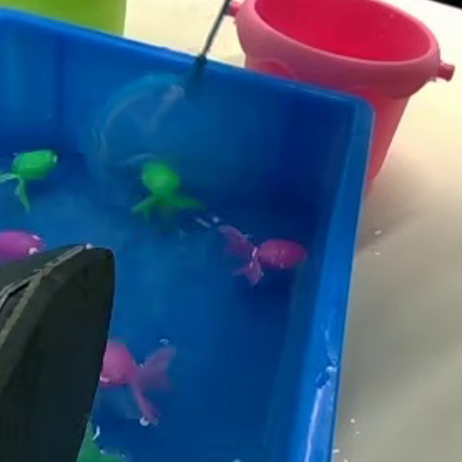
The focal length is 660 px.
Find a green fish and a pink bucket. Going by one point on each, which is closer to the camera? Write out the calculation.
Green fish: pixel (158, 175), depth ≈ 32.1 cm
Pink bucket: pixel (303, 17), depth ≈ 41.3 cm
Comparison: 32.1 < 41.3
Closer: green fish
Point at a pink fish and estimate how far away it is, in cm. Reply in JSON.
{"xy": [276, 253], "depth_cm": 30.6}
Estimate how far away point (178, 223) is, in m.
0.314
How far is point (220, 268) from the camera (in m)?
0.298
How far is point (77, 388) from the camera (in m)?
0.082
